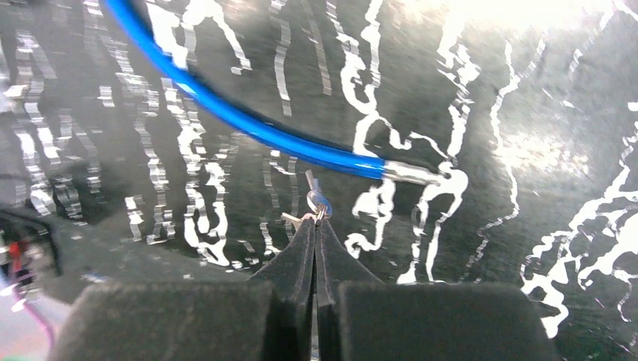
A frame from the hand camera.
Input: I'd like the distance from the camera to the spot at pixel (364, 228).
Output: Its depth is about 0.213 metres.
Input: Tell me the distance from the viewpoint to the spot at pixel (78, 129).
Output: The camera is 0.284 metres from the spot at pixel (78, 129).
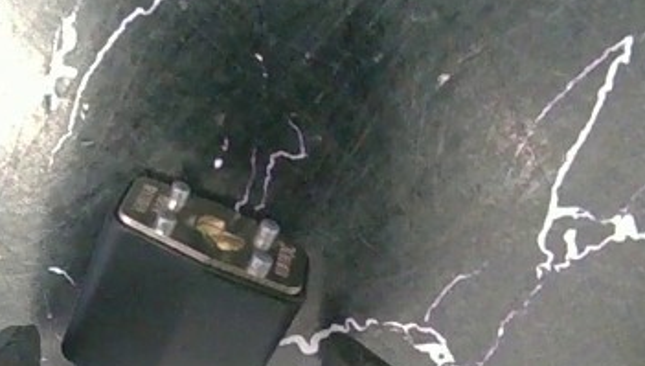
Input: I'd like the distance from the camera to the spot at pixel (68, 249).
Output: Its depth is about 0.139 metres.
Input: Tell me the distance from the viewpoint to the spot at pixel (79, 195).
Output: The camera is 0.134 metres from the spot at pixel (79, 195).
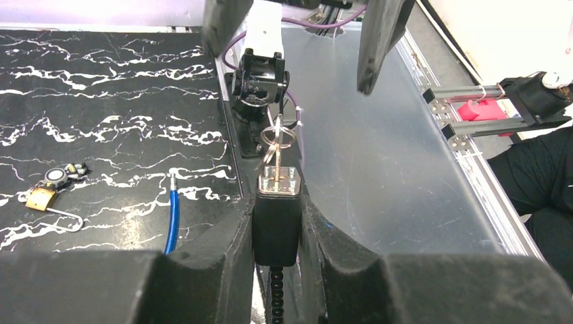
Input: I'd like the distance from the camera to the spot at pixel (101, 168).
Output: Its depth is about 0.462 metres.
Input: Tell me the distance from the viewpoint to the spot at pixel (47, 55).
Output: The camera is 0.528 metres from the spot at pixel (47, 55).
